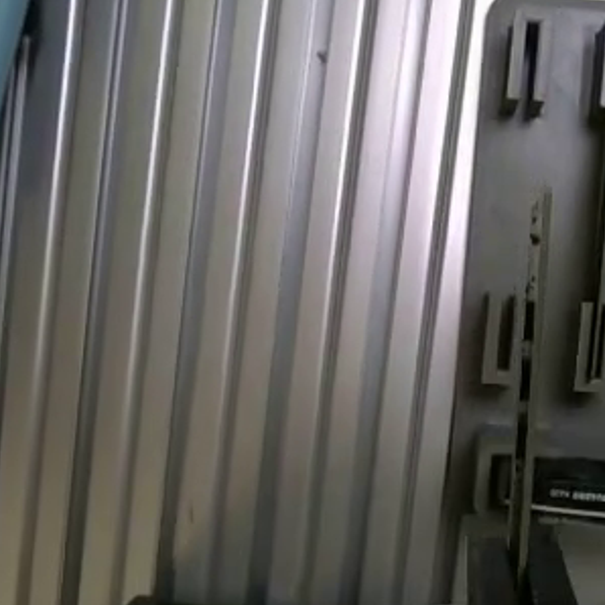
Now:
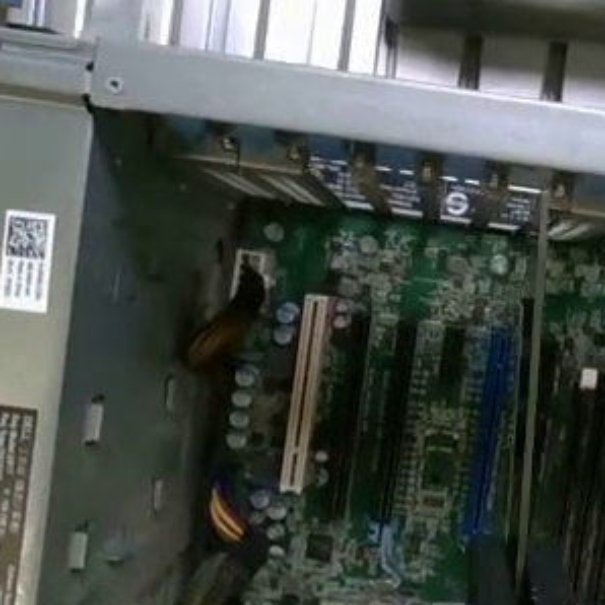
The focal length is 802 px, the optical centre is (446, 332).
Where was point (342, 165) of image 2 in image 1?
out of view
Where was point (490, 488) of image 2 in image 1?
out of view
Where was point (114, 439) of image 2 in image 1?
out of view
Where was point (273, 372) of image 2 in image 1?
out of view
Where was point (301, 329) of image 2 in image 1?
out of view
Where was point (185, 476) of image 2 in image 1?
out of view
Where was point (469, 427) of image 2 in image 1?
out of view
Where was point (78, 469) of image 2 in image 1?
out of view
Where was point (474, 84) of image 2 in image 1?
hidden
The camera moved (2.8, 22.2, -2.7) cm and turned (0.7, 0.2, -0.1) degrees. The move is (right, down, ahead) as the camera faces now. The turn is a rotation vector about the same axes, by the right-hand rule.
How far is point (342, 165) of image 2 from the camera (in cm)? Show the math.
In image 1: out of view, so can't triangulate
Depth ≈ 24.5 cm
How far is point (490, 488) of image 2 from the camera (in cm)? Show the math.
In image 1: out of view, so can't triangulate
Depth ≈ 35.8 cm
